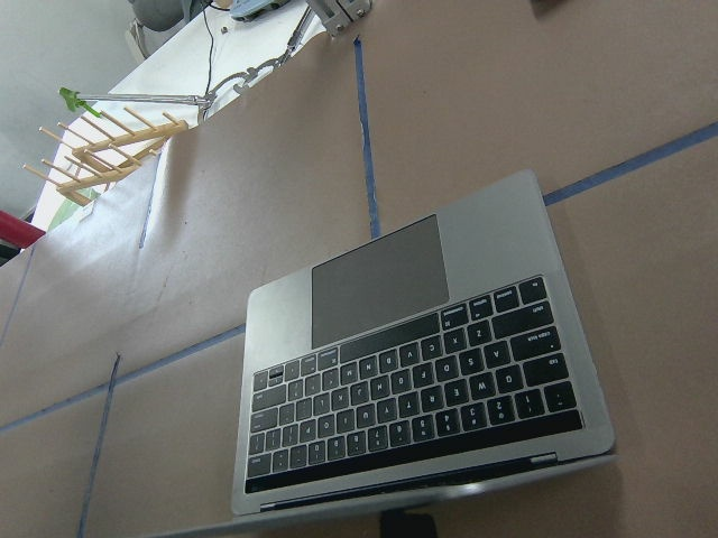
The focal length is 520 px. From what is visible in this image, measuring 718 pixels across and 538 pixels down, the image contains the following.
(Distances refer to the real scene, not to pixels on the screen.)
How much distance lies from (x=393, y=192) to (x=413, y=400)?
20.6 centimetres

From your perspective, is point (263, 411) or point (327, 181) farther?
point (327, 181)

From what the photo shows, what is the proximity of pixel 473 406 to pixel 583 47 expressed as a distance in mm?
309

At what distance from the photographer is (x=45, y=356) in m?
0.790

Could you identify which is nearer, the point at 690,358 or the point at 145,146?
the point at 690,358

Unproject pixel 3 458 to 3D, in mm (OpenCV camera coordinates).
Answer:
(-504, 272, 730)

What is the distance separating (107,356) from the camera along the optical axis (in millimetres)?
679

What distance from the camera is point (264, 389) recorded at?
46.9cm

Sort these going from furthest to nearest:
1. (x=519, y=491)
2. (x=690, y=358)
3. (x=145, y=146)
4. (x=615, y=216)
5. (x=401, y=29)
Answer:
(x=145, y=146) → (x=401, y=29) → (x=615, y=216) → (x=519, y=491) → (x=690, y=358)

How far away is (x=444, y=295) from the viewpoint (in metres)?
0.397

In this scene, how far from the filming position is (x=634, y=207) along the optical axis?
0.347 meters

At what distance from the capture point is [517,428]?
32.1 centimetres

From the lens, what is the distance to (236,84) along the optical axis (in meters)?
1.010

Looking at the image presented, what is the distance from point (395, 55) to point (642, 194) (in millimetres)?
339

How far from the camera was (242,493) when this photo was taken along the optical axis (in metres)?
0.432

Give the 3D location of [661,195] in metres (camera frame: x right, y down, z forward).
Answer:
(0.197, -0.047, 0.340)

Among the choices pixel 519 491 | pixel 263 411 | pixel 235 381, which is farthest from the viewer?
pixel 235 381

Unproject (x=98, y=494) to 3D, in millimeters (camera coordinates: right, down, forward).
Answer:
(-285, 247, 561)

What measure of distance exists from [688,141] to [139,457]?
571 mm

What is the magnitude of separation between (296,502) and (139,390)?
0.295 metres

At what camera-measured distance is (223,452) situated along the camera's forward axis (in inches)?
18.76

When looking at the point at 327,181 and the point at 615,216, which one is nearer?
the point at 615,216

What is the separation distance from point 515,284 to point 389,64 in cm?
33.5
